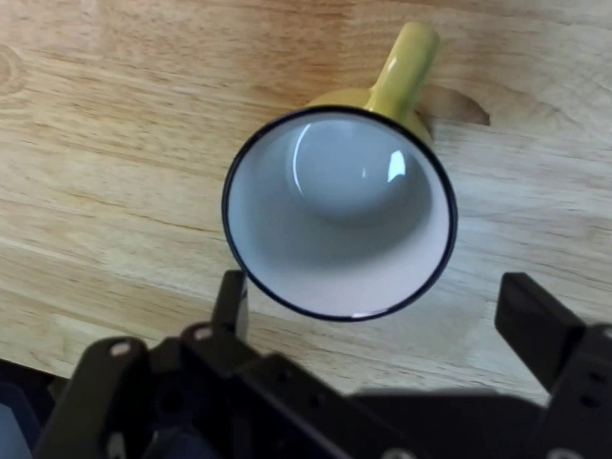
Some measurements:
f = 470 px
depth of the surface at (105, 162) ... 0.301 m
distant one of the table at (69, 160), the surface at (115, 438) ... the table at (69, 160)
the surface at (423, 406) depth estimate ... 0.093 m
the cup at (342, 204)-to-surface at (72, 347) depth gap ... 0.116 m
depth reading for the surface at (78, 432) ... 0.081 m
